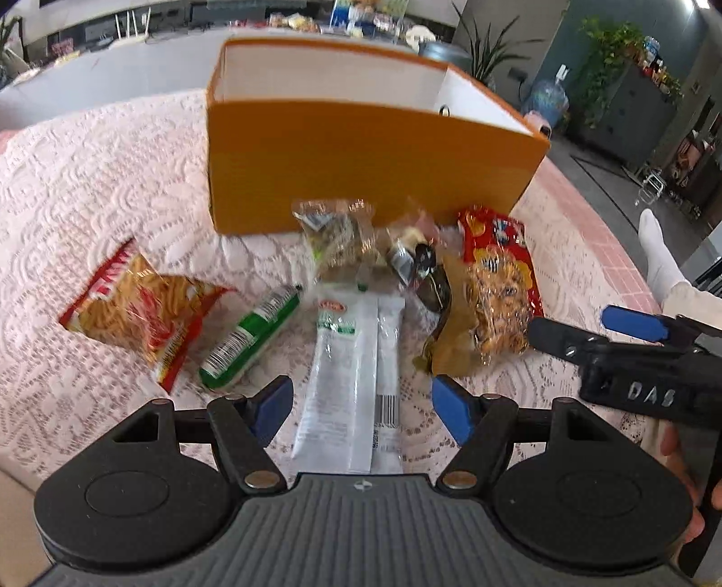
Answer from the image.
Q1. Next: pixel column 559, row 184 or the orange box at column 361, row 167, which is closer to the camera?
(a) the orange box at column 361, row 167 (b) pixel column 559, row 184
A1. a

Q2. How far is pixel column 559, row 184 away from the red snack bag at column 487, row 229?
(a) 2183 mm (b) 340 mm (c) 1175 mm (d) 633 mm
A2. b

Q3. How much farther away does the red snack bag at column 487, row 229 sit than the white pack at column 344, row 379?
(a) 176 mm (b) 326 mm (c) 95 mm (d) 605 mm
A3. c

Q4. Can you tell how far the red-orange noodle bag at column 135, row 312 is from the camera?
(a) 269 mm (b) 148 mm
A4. b

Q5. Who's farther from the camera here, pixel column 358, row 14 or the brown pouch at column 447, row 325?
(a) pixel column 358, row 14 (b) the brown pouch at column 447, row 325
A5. a

